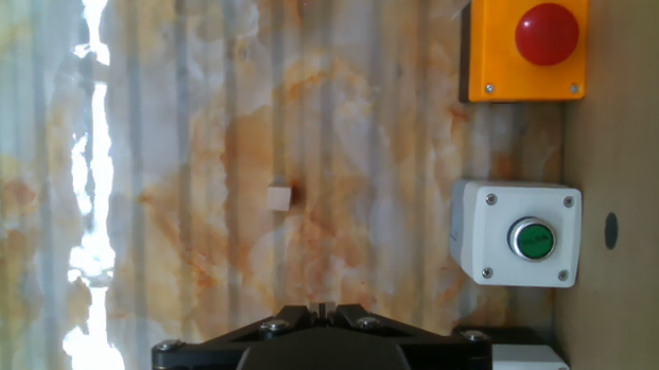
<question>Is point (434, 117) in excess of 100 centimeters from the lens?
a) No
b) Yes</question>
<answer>a</answer>
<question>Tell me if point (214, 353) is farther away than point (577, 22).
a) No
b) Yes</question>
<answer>a</answer>
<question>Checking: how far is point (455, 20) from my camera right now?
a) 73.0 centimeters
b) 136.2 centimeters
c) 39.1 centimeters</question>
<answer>c</answer>
